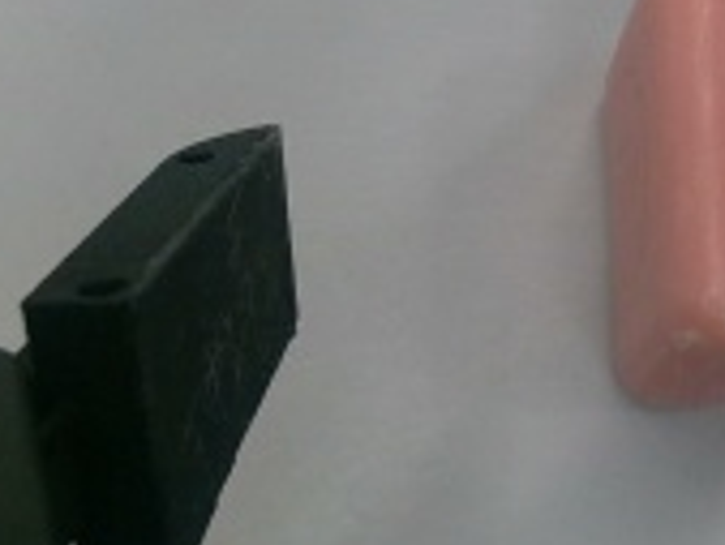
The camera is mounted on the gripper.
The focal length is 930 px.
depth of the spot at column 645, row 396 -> 17.6 centimeters
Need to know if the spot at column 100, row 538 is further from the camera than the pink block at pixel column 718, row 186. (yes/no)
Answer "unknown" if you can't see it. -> No
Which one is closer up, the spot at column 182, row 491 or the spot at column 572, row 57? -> The spot at column 182, row 491
